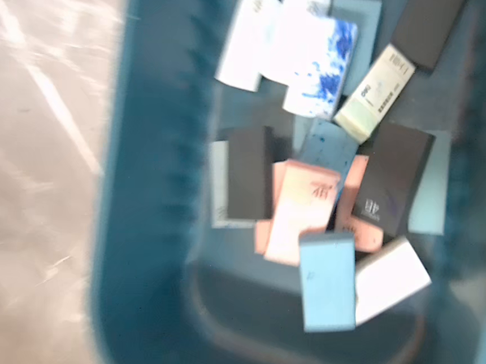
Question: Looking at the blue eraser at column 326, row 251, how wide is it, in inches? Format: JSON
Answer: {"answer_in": 0.9}

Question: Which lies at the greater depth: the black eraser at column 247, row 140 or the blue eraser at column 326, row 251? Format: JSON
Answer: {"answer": "black eraser"}

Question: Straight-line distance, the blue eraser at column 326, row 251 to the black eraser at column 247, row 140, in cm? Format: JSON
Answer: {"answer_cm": 6.7}

